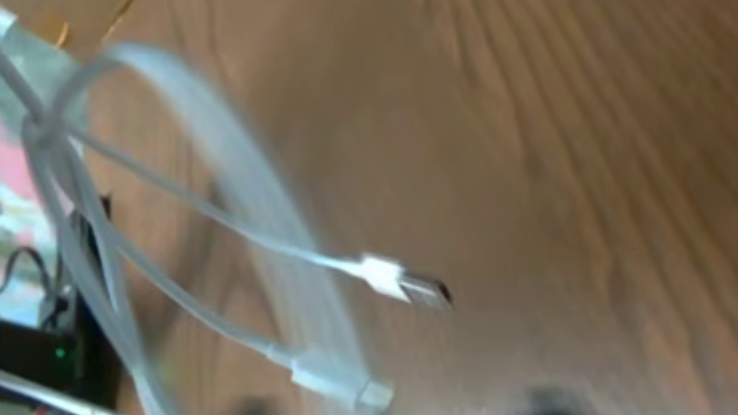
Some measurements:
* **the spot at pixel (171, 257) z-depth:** 53.8 centimeters
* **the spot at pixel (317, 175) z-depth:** 44.0 centimeters
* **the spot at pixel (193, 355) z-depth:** 46.0 centimeters
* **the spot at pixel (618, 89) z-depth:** 30.3 centimeters
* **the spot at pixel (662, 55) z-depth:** 29.4 centimeters
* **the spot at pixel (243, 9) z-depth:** 63.5 centimeters
